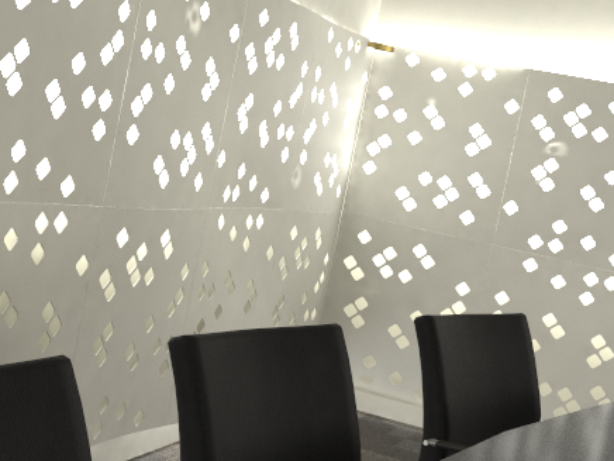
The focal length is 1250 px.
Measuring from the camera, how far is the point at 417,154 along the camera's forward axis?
4.63m

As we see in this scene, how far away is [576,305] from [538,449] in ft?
8.86

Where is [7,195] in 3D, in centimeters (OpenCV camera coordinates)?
(-64, -8, 273)

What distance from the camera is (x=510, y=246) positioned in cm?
452

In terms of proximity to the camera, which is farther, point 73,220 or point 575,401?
point 575,401

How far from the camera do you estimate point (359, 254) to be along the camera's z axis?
15.5 ft

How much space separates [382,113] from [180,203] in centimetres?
159

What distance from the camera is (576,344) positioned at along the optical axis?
444 centimetres

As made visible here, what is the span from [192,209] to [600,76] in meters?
1.81

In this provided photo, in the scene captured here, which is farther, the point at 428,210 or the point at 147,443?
the point at 428,210

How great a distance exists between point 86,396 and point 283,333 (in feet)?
4.90

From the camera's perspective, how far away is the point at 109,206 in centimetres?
309

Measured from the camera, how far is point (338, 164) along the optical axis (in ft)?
15.0

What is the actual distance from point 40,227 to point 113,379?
573mm

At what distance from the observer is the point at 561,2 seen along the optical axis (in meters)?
4.58

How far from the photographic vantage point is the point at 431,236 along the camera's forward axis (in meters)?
4.60

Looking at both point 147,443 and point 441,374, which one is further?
point 147,443

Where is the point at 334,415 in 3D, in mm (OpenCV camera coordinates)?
(42, 281, 1901)

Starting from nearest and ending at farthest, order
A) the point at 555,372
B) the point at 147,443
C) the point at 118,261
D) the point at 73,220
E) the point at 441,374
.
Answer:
the point at 441,374 → the point at 73,220 → the point at 118,261 → the point at 147,443 → the point at 555,372

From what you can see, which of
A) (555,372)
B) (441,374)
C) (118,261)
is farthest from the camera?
(555,372)

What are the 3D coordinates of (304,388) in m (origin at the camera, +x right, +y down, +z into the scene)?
(0.00, 0.23, 1.86)

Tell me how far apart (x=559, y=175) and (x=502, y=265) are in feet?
1.28

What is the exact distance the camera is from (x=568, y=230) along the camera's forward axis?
4.46 m
